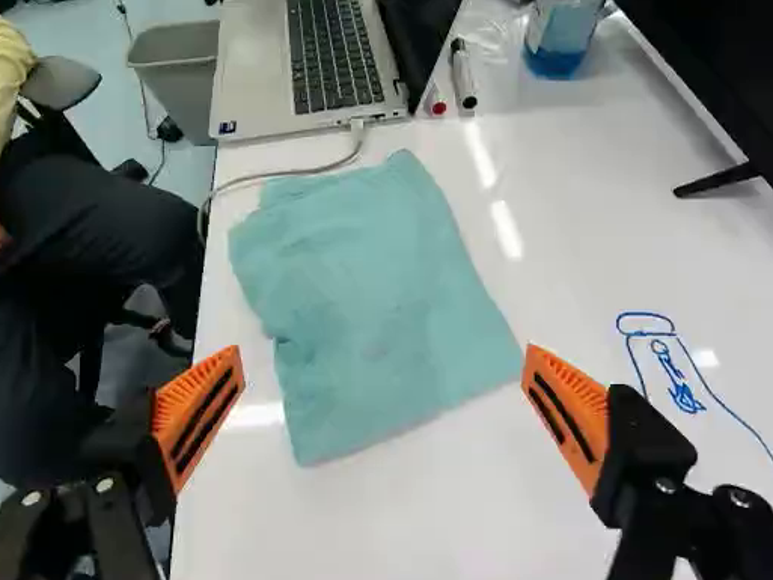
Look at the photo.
**Looking at the green towel seen at [372, 299], how wide is it? (Unit: centimeters) Reply in plain English.**
Maybe 17.0 centimeters.

**Which one is less deep in the scene, the green towel seen at [372, 299] or the laptop seen at [317, 56]? Reply in plain English.**
I'd say the green towel.

**I need to know which is nearer the camera, the white table seen at [378, 562] or the grey bin seen at [177, 77]. Reply in plain English.**
That would be the white table.

